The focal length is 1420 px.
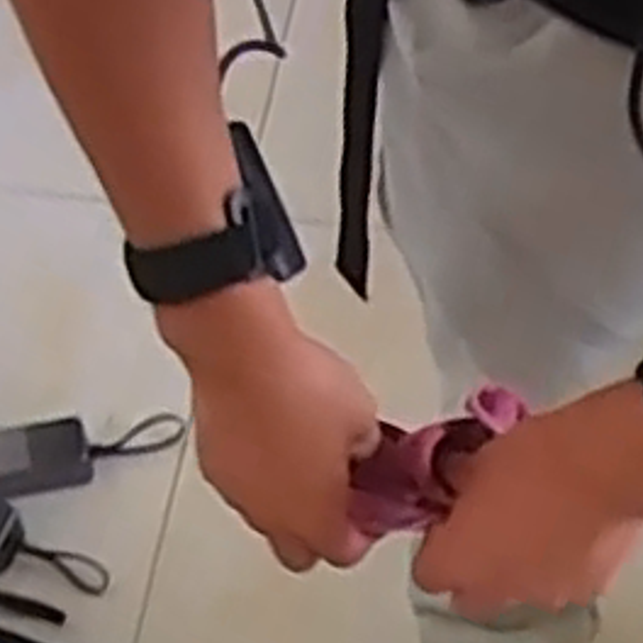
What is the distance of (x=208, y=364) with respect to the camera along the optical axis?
574mm

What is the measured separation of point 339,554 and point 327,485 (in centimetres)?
4.6

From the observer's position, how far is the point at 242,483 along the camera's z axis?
1.984ft

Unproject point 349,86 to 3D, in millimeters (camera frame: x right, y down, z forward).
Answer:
(13, -115, 722)

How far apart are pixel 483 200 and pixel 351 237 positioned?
0.15m

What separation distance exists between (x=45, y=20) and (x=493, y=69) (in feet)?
0.66

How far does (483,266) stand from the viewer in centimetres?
68.6

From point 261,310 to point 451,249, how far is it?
0.16 meters

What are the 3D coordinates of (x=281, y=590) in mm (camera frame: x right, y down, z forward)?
(-36, 241, 1256)

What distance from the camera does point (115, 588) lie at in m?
1.27

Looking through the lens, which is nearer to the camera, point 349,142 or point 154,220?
point 154,220

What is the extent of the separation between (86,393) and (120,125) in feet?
2.78

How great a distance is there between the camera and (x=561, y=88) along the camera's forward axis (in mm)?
605

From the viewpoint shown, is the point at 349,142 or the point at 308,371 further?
the point at 349,142

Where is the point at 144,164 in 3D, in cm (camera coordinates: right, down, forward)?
(-6.4, -5.7, 52.3)

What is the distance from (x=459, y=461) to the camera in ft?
2.04

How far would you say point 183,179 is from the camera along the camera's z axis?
527mm

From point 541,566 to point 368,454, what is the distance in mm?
100

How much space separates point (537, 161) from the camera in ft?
2.08

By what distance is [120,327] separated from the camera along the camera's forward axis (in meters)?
1.38
